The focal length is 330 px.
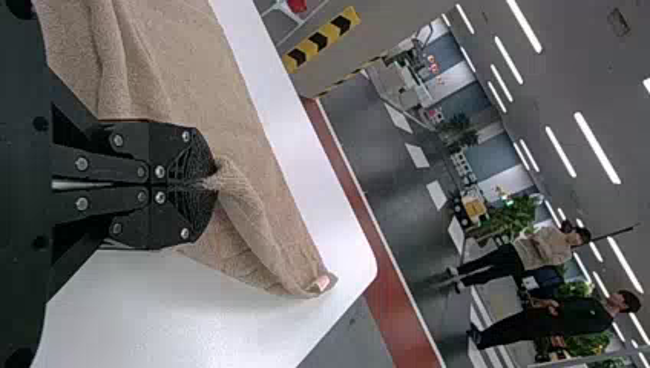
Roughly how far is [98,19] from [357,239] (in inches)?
17.06

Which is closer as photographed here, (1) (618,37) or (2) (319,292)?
(2) (319,292)

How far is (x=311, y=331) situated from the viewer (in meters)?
0.35

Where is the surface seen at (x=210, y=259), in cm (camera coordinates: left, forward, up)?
(10.3, 28.7, -6.7)

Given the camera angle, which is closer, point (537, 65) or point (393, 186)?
point (393, 186)

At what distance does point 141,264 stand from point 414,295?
3.23m

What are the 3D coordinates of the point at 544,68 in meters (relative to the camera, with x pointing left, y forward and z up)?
(-3.692, 5.667, 1.964)

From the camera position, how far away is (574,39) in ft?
13.55

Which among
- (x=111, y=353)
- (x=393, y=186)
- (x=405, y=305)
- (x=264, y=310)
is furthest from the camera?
(x=393, y=186)

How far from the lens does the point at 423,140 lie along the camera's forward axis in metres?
9.83

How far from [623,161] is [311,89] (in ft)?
14.85

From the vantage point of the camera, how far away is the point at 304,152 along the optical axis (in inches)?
21.18

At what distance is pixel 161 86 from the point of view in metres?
0.30

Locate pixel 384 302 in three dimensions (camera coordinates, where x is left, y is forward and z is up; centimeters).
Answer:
(-40.6, 249.9, -90.6)

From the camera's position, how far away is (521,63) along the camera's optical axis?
685.1 cm

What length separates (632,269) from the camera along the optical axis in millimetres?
6525

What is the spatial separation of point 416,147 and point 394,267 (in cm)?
517.2

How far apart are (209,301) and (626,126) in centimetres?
529.2

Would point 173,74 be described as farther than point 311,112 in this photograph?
No

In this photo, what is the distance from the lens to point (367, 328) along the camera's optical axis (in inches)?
82.54

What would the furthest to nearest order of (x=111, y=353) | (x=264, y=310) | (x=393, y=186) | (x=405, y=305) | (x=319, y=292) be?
(x=393, y=186)
(x=405, y=305)
(x=319, y=292)
(x=264, y=310)
(x=111, y=353)

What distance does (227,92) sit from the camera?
0.41 metres

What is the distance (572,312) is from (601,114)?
2.69 m
